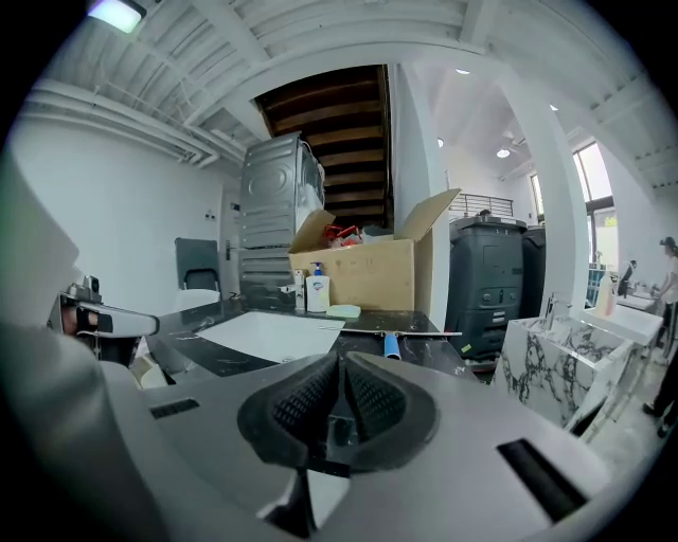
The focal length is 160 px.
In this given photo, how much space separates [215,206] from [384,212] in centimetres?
277.0

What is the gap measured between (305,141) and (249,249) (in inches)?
37.38

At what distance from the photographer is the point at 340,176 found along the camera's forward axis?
6.549 feet

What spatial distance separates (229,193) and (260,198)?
2154 mm

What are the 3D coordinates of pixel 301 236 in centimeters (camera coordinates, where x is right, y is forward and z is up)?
(-19.2, 73.4, 16.5)

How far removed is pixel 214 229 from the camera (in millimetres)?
2163

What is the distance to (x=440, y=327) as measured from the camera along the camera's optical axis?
2.666ft

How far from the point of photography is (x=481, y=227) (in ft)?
2.63

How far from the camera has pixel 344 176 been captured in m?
1.99

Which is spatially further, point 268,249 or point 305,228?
point 268,249

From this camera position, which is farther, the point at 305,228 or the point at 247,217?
the point at 247,217

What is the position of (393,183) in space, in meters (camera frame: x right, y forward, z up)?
(0.754, 2.120, 1.292)

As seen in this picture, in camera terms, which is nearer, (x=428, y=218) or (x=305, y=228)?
(x=428, y=218)

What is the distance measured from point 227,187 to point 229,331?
3.01 meters

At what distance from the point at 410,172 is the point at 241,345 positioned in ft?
5.14

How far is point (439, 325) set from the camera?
32.01 inches

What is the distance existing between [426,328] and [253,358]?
485mm

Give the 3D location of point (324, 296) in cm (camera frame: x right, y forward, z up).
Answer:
(-7.1, 64.7, -10.4)

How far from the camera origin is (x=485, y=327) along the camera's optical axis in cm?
81.0

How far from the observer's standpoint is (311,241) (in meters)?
0.93

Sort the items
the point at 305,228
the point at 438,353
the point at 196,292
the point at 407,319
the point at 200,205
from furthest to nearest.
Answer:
the point at 200,205 > the point at 196,292 > the point at 305,228 > the point at 407,319 > the point at 438,353

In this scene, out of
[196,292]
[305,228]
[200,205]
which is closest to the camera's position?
[305,228]

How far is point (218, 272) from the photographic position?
6.930 ft
